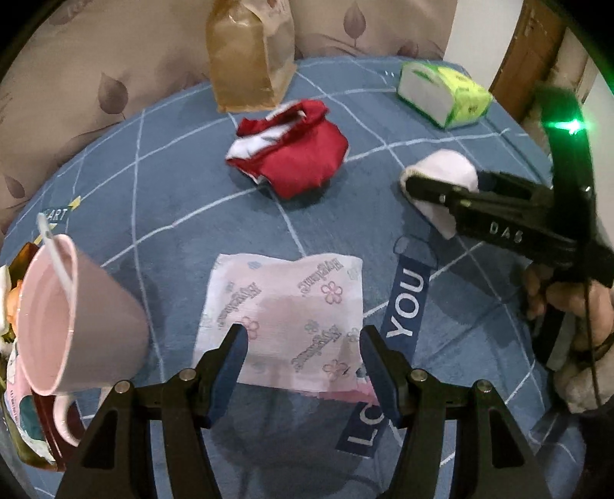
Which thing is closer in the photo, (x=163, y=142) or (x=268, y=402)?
(x=268, y=402)

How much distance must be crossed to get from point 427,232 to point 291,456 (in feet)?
0.618

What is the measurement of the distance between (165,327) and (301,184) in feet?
0.446

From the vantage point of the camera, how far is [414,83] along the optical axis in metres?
0.212

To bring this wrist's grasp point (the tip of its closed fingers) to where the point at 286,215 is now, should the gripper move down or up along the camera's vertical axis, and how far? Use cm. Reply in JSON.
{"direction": "up", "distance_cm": 7.2}

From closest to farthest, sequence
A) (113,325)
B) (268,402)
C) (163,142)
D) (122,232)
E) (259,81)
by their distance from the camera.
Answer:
(113,325) → (268,402) → (122,232) → (259,81) → (163,142)

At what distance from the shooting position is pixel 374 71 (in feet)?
0.954

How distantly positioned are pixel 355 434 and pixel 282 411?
0.047 meters

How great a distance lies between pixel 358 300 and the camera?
0.469ft

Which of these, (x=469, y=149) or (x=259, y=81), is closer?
(x=259, y=81)

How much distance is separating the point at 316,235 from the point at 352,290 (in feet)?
0.159

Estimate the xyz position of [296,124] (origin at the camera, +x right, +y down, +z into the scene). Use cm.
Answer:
(-0.5, -9.4, 13.8)

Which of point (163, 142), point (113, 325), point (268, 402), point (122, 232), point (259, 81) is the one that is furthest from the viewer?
point (163, 142)

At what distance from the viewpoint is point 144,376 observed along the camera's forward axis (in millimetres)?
125

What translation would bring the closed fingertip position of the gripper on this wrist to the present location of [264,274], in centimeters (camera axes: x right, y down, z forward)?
(-2.2, -2.9, 1.0)

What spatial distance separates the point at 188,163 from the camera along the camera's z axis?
200 mm

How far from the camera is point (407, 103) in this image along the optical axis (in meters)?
0.248

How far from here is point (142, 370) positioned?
0.417ft

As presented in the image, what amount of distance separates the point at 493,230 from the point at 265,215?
0.156 metres

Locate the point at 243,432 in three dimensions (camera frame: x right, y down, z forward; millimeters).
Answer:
(-36, 102, 114)

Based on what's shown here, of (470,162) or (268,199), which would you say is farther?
(470,162)

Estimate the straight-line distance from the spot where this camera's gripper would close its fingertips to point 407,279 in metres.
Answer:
0.082

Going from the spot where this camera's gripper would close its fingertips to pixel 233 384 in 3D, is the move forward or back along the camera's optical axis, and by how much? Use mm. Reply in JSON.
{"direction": "back", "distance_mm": 43}

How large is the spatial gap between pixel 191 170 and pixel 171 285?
11.5cm

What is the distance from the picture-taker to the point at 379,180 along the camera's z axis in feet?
0.618

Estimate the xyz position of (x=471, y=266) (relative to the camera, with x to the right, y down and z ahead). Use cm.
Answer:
(13.8, 0.1, 15.7)

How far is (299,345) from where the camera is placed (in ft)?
0.414
